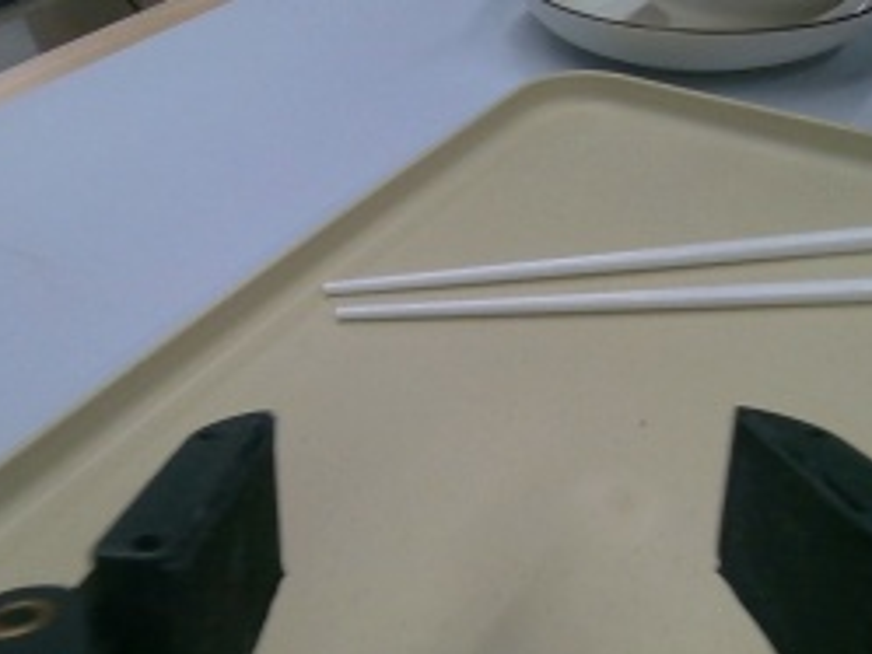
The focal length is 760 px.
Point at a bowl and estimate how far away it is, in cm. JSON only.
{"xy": [684, 50], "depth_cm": 31.1}
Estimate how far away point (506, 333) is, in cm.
23.0
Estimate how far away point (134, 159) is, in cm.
32.4
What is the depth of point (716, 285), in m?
0.24
